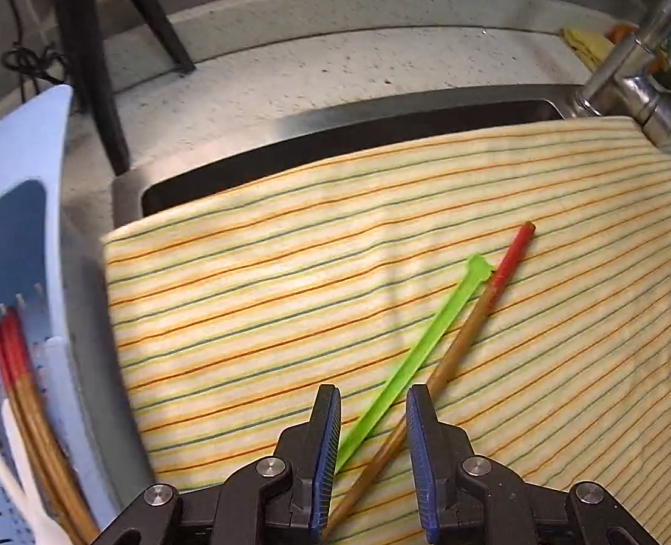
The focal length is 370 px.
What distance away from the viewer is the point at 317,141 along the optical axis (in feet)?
0.745

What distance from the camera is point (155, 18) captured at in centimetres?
18.6

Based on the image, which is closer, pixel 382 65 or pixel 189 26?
pixel 189 26

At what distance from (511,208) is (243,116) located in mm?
182

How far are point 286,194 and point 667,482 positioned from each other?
0.268m

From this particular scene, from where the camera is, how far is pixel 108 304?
0.147m

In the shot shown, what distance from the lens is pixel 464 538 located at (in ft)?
0.189

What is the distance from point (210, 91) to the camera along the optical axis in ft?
0.803

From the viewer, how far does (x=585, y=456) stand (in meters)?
0.135

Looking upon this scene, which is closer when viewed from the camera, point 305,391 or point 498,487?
point 498,487

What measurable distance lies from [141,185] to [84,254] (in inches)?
3.21

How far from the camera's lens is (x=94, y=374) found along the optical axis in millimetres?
117

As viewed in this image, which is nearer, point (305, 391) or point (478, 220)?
point (305, 391)

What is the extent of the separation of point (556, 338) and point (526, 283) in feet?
0.102

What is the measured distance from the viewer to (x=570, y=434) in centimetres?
13.9

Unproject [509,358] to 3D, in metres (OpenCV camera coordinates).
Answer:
(0.078, 0.038, 0.151)

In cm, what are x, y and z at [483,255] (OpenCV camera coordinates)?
(7.0, -0.9, 16.8)

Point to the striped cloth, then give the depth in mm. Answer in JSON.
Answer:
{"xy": [593, 382], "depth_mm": 149}

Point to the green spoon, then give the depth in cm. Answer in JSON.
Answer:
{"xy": [411, 363], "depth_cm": 14.7}
